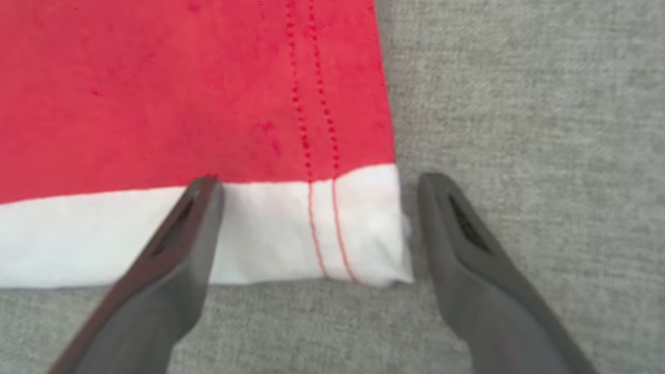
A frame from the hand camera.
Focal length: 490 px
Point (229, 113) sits 4.3 in from the camera.
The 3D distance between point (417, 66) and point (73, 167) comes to 3.4 in.
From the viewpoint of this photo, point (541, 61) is 3.9 in away.
